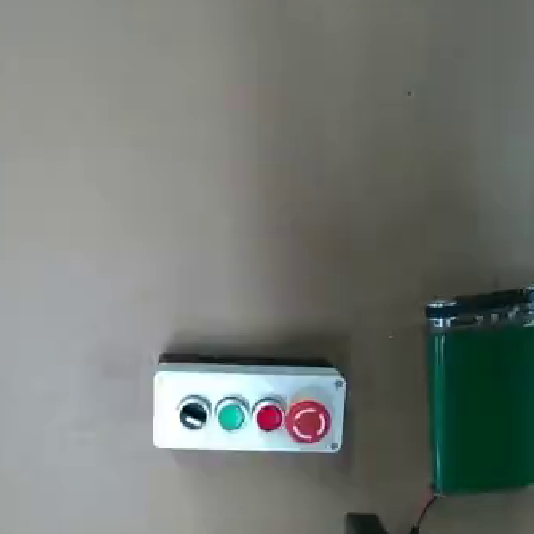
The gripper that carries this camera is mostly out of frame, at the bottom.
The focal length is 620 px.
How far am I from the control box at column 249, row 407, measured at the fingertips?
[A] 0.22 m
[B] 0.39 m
B
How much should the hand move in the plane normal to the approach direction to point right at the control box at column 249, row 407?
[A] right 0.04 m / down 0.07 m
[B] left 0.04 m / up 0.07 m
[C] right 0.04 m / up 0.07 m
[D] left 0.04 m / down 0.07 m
A
